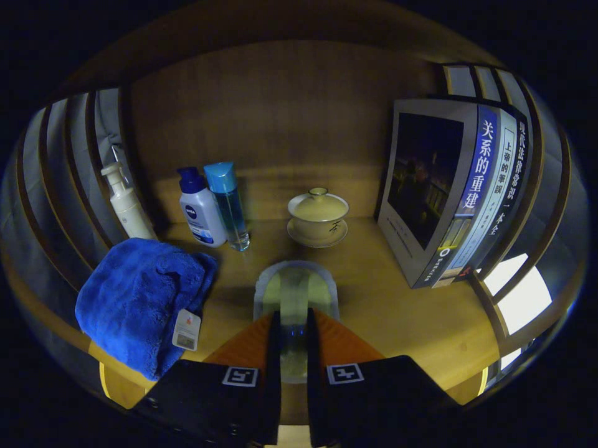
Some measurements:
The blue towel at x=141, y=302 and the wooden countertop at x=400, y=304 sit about 0.277 meters from each other.
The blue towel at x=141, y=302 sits 0.131 meters from the camera.
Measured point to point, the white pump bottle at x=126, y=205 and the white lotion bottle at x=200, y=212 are 0.133 meters apart.
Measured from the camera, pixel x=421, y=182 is 0.206 meters away.
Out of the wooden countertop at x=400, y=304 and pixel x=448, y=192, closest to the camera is pixel x=448, y=192.
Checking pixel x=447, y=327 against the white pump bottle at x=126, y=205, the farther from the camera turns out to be the white pump bottle at x=126, y=205.
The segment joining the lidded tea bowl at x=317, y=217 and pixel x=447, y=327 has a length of 0.238 meters.
